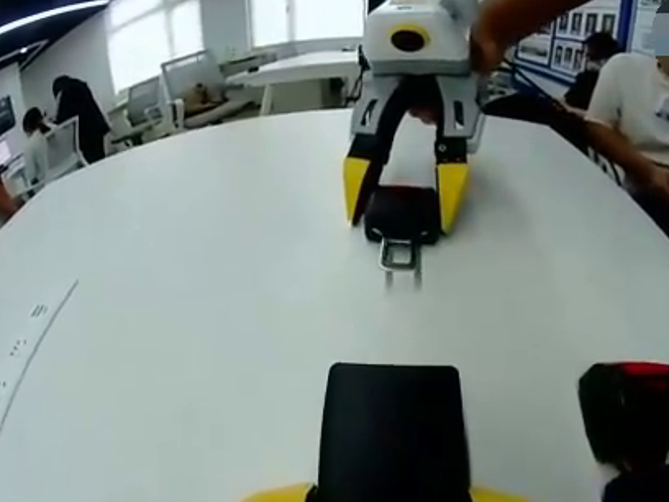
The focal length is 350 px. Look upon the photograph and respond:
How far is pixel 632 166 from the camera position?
62.9cm

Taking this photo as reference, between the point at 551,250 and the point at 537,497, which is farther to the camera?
the point at 551,250

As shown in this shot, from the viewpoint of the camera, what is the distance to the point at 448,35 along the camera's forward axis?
8.26 inches

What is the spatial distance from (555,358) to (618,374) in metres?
0.04

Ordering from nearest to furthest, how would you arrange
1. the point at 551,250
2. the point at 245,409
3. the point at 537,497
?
the point at 537,497
the point at 245,409
the point at 551,250

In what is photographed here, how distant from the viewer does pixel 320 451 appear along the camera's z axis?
9.7cm

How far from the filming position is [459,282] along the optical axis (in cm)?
19.8

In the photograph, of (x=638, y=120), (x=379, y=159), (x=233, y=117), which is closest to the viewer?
(x=379, y=159)

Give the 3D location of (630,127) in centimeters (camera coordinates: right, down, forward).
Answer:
(77.0, -40.7, 66.4)

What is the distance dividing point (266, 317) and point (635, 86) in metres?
1.07

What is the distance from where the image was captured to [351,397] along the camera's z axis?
108mm

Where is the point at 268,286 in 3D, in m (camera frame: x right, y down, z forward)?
(-0.041, 0.021, 0.210)

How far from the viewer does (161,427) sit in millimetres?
136

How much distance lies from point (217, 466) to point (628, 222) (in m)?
0.39

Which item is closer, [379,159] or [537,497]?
[537,497]

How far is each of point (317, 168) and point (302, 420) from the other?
0.915 feet

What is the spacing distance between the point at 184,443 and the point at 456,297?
161mm

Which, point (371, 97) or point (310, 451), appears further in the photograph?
point (371, 97)

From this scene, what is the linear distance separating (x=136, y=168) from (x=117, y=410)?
1.547 ft

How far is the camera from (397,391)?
10.8 centimetres

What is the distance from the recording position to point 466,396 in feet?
0.44

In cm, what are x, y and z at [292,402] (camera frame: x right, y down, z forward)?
(-2.0, 6.6, 14.3)

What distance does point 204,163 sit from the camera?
43.7 cm
